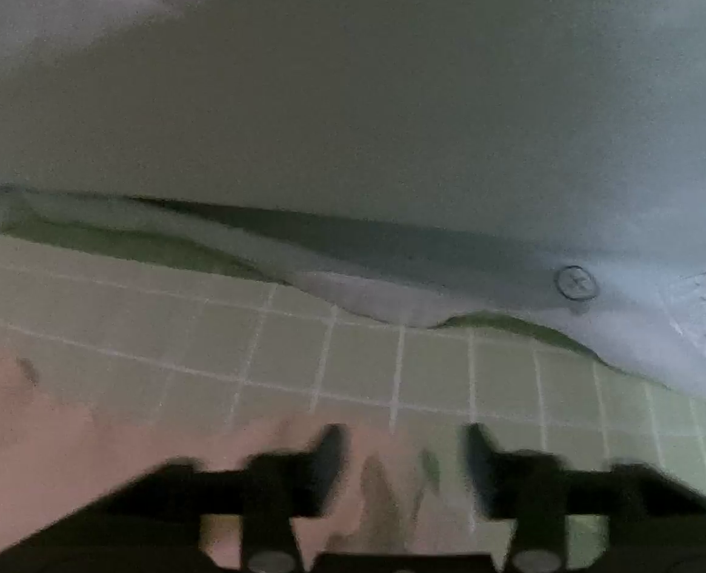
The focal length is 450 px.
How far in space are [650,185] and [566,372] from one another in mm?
113

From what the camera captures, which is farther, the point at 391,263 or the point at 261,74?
the point at 391,263

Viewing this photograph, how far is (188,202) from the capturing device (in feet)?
0.842

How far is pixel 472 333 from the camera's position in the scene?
0.758ft

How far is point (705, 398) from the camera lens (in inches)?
8.10

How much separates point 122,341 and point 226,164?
0.107 metres

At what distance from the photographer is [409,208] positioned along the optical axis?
0.783ft

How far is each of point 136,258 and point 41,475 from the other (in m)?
0.140

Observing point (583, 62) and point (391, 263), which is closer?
point (583, 62)

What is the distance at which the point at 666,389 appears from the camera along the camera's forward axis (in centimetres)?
21.0

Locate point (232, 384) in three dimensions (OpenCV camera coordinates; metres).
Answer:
(-0.056, 0.044, 0.198)

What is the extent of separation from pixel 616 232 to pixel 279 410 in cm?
20.5

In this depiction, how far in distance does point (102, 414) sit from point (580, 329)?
25.6 centimetres

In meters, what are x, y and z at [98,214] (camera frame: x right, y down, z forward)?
(-0.172, -0.051, 0.267)

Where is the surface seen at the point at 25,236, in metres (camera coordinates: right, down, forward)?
(-0.239, -0.041, 0.263)

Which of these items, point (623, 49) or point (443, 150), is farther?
point (443, 150)

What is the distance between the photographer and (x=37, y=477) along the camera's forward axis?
0.500 ft

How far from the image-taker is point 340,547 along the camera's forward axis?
13.8cm

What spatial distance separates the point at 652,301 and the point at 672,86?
5.45 inches

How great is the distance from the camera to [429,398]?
20.1 centimetres

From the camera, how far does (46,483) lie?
15.1 cm
